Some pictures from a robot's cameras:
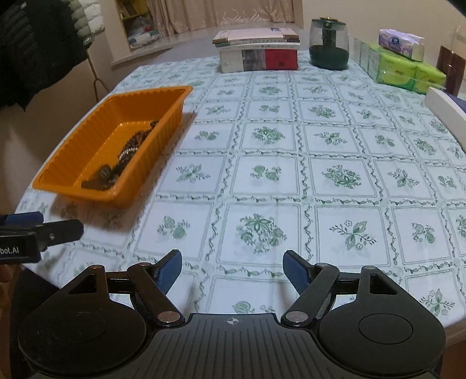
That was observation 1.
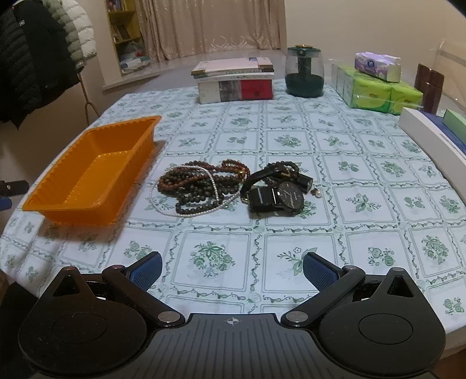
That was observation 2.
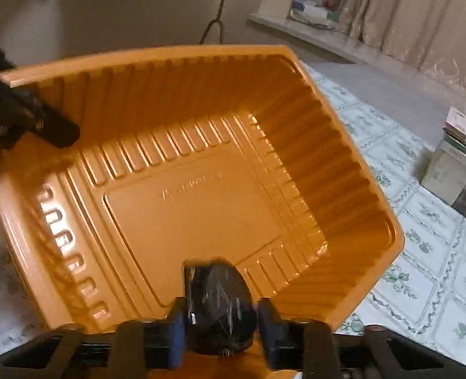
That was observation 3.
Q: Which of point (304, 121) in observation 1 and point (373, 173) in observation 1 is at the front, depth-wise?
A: point (373, 173) in observation 1
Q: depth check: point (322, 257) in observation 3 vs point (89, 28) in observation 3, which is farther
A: point (89, 28) in observation 3
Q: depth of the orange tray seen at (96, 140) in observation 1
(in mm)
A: 361 mm
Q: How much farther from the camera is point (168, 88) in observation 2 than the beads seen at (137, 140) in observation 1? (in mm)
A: 446 mm
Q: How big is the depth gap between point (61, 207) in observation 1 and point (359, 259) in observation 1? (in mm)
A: 103 mm
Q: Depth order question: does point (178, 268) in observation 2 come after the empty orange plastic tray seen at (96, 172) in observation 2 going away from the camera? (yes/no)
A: no
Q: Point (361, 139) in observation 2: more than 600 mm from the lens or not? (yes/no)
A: no
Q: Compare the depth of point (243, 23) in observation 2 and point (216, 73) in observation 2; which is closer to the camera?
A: point (216, 73) in observation 2
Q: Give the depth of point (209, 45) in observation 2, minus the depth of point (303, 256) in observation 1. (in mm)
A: 1554 mm
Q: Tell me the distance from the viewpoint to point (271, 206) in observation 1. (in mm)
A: 243 mm
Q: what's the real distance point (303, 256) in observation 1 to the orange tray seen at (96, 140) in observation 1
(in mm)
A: 415 mm
